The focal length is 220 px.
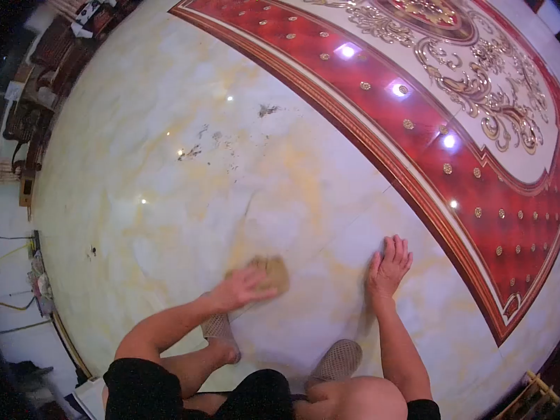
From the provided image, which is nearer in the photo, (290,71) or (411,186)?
(411,186)

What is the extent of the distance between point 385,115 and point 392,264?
380mm

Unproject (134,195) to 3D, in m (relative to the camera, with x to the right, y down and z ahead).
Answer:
(-0.545, -0.054, 0.667)

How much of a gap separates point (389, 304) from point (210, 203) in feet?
1.74

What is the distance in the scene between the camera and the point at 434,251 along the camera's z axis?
435mm

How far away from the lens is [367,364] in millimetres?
462

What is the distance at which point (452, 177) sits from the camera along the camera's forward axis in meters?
0.43

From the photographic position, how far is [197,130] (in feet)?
2.01

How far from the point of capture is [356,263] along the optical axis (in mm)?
486

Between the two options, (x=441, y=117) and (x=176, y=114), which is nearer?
(x=441, y=117)

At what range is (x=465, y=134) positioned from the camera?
0.41 meters

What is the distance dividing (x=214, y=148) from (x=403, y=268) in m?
0.61

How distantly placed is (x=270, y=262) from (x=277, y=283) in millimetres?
55

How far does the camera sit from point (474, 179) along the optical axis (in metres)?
0.41

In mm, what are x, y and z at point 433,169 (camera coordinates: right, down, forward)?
(396, -106, 447)

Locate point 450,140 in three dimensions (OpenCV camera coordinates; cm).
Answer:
(46.3, -19.3, 42.9)

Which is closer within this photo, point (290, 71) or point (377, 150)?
point (377, 150)

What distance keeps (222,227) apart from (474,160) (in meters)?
0.75

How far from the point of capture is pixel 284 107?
54.1 centimetres

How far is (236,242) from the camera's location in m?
0.57

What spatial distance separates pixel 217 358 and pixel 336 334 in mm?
351
